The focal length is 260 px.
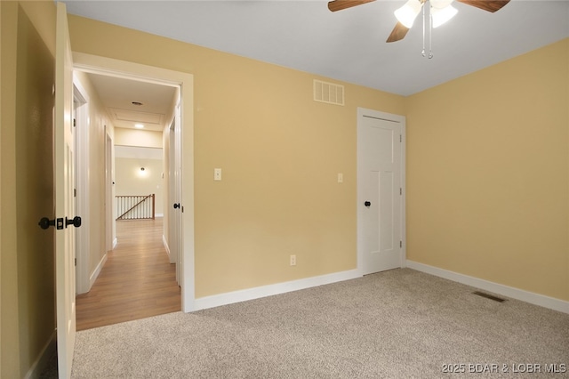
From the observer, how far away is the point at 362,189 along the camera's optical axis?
347 centimetres

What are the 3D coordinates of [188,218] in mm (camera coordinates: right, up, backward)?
(-890, -269, -2432)

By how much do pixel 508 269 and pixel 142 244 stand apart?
604cm

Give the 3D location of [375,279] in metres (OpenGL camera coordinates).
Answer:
(1.15, -1.14, -3.31)

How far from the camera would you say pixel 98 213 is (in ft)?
12.0

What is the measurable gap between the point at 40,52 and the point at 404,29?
240 centimetres

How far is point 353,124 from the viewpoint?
11.1ft

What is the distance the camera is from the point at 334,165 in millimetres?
3271

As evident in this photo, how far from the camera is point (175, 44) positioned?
2.42 m

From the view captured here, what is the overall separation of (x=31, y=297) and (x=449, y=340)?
2818 mm

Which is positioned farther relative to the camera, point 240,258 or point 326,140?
point 326,140

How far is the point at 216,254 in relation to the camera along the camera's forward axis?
2572 millimetres

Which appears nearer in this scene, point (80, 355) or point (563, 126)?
point (80, 355)

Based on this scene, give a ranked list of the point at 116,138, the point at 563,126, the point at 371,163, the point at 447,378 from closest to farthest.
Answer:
1. the point at 447,378
2. the point at 563,126
3. the point at 371,163
4. the point at 116,138

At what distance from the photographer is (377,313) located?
2389 millimetres

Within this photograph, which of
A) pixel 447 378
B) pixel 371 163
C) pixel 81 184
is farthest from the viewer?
pixel 371 163

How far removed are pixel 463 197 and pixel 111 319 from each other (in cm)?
397

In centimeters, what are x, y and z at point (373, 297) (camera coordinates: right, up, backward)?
(94, -114, -275)

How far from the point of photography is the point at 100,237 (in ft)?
12.4

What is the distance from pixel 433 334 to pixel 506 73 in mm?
2756

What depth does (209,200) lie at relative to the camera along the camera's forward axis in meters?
2.54

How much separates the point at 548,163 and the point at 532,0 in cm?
148

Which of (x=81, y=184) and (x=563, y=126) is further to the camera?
(x=81, y=184)
